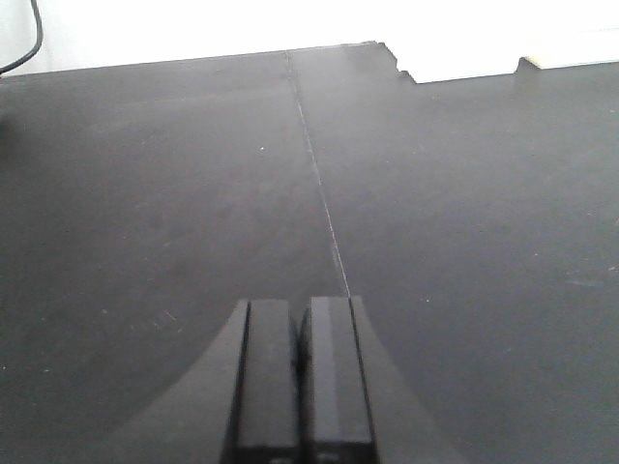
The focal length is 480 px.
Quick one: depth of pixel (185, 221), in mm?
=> 397 millimetres.
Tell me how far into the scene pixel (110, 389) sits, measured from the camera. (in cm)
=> 26.8 centimetres.
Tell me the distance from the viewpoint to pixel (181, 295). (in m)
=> 0.325 metres.
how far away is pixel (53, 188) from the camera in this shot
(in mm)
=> 458 millimetres.
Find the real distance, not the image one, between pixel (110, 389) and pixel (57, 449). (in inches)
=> 1.5 inches.
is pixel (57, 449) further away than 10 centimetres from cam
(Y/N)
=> Y.
